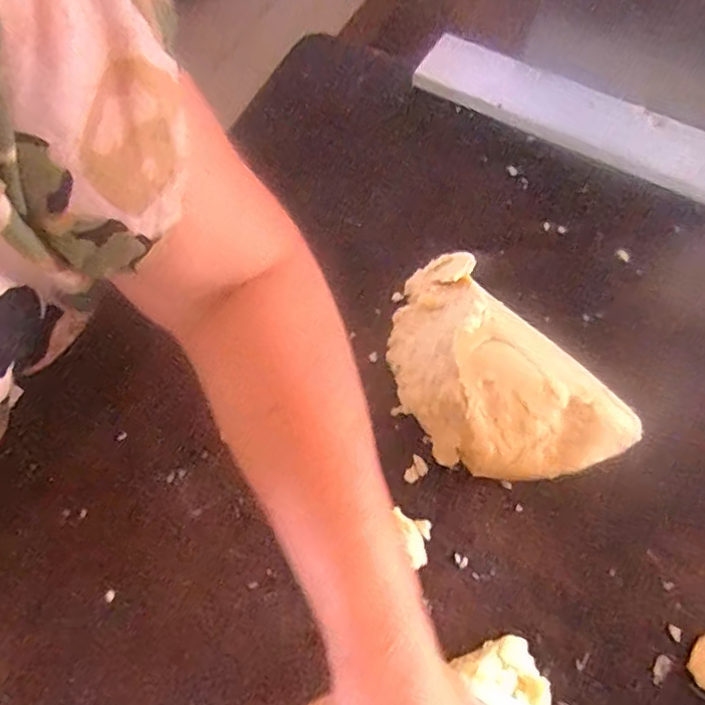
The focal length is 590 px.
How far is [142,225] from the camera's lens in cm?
26.2

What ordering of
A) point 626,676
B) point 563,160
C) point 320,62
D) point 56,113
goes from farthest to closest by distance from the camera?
point 320,62 > point 563,160 > point 626,676 > point 56,113

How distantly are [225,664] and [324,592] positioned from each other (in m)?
0.233

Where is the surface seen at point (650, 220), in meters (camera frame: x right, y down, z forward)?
(0.332, -0.147, 0.662)

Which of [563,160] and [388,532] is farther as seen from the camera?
[563,160]

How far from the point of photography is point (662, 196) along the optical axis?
26.79 inches

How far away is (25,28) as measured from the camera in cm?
19.7

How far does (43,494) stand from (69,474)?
2.5 cm

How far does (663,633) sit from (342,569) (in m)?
0.349

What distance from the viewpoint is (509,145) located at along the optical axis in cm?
68.7

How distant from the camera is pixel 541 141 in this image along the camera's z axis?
678mm

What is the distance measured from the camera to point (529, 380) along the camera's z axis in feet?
1.558

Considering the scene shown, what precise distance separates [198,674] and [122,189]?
0.388m

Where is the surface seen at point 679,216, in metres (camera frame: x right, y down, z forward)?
(0.368, -0.153, 0.669)

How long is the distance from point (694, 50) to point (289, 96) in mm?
515

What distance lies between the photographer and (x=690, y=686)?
18.57 inches

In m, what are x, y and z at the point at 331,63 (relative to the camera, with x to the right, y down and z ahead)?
(-0.026, -0.365, 0.750)

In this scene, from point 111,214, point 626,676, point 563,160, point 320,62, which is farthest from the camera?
point 320,62

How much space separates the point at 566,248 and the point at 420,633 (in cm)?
51.9

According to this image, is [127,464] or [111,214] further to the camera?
[127,464]

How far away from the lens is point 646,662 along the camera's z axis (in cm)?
47.4

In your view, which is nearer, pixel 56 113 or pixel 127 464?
pixel 56 113

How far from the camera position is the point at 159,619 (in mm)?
480
